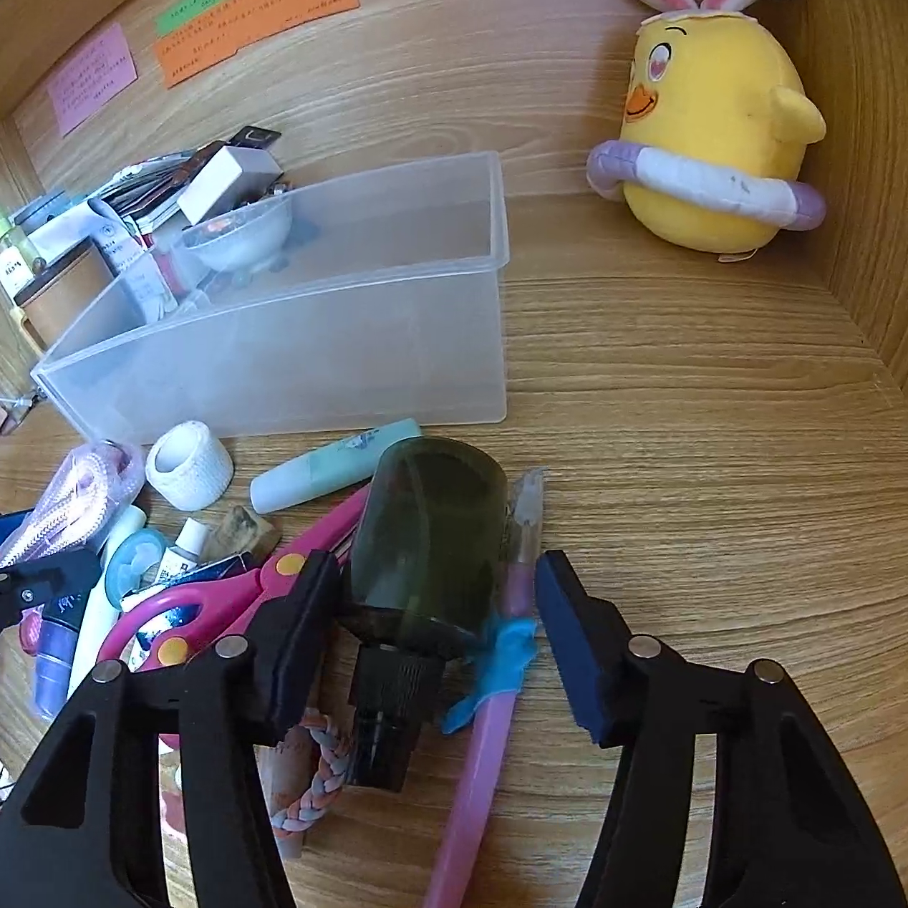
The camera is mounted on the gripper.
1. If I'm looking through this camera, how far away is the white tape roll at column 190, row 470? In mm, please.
From the lens, the white tape roll at column 190, row 470 is about 168 mm away.
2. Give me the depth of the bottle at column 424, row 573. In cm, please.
The bottle at column 424, row 573 has a depth from the camera of 10.3 cm.
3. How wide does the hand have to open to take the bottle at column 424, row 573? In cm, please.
The width of the bottle at column 424, row 573 is 3.6 cm.
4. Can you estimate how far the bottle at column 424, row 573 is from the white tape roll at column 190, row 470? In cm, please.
The direct distance between the white tape roll at column 190, row 470 and the bottle at column 424, row 573 works out to 12.2 cm.
